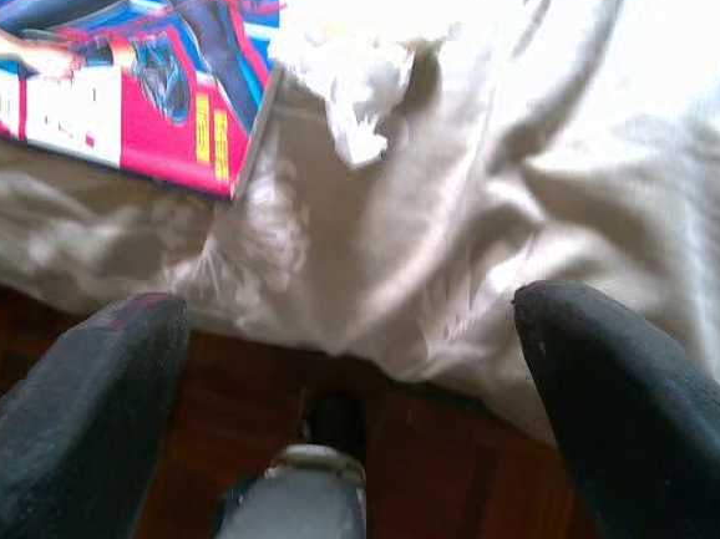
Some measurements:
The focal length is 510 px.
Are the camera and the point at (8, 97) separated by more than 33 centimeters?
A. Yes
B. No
B.

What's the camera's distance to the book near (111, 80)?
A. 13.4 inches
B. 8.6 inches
B.

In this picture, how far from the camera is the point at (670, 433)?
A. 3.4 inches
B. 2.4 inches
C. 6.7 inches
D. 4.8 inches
B.

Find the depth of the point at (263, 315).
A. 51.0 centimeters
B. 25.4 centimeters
B.

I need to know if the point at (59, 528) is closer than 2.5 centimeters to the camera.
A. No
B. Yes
A.

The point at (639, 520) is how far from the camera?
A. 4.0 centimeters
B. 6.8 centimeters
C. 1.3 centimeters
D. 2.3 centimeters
B.

